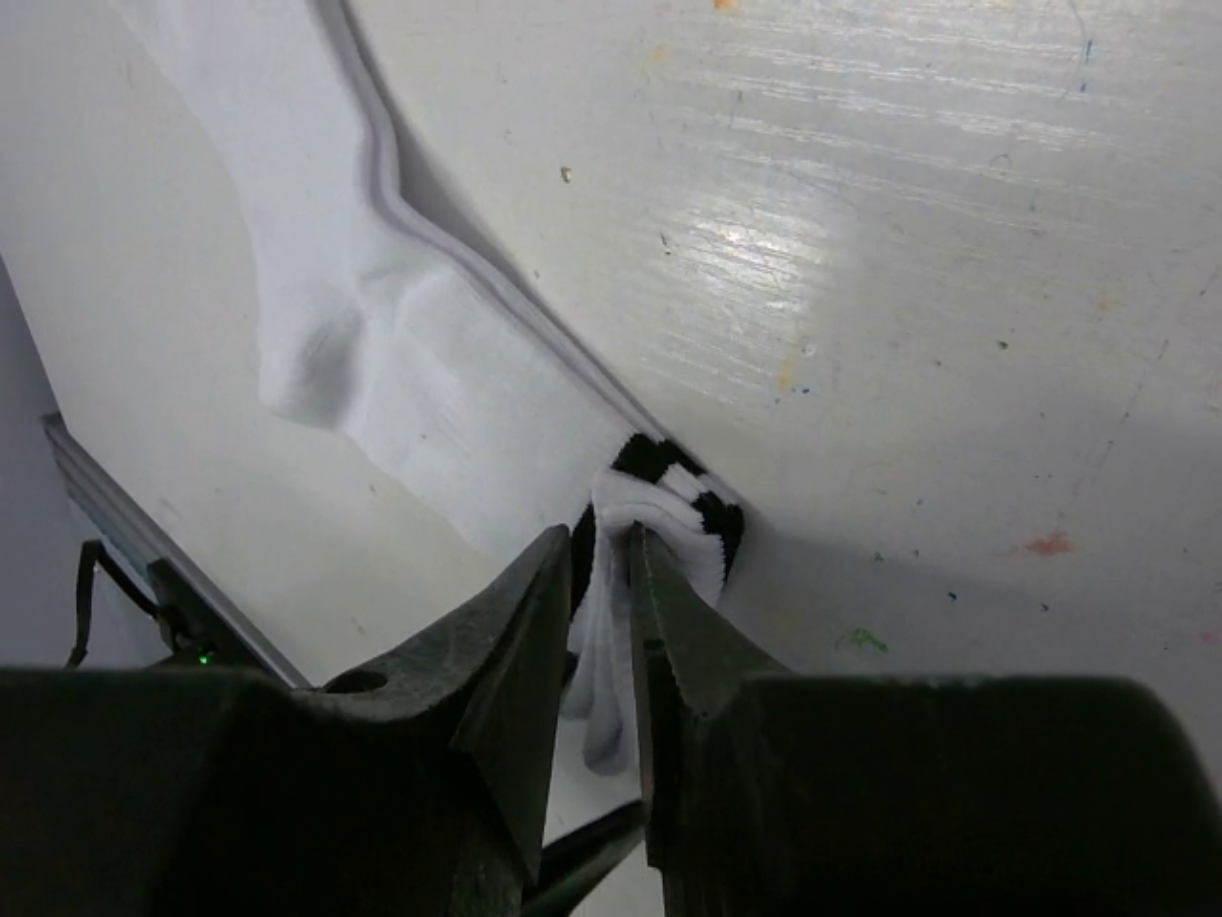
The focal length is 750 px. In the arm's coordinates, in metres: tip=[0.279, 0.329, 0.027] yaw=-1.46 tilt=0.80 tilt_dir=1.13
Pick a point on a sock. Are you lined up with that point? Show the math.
Sock: pixel (401, 344)
Spot straight below the gripper: (612, 539)
Error right in the picture ≈ -0.080 m
Error up in the picture ≈ 0.021 m
Picture right, in the arm's axes = (cos(yaw), sin(yaw)) = (cos(-1.46), sin(-1.46)) = (0.111, -0.994)
Picture up, in the arm's axes = (-sin(yaw), cos(yaw)) = (0.994, 0.111)
Move = error right * picture right + error up * picture up = -0.080 * (0.111, -0.994) + 0.021 * (0.994, 0.111) = (0.012, 0.082) m
Goal = tip + move = (0.279, 0.329) + (0.012, 0.082) = (0.291, 0.411) m
Length of the move = sqrt(0.012^2 + 0.082^2) = 0.083 m
Lined up (within 0.02 m)? 0.083 >= 0.02, so no
